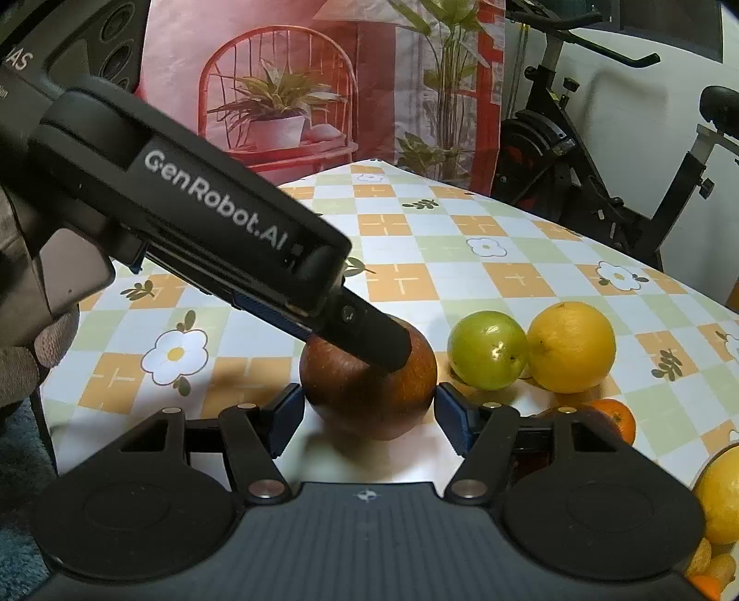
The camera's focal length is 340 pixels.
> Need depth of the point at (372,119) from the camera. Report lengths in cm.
85.4
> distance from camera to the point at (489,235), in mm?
358
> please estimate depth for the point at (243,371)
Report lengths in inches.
8.4
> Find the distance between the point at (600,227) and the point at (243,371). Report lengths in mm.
1007
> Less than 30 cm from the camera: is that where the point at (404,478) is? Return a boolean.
True
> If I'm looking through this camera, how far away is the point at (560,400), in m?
0.187
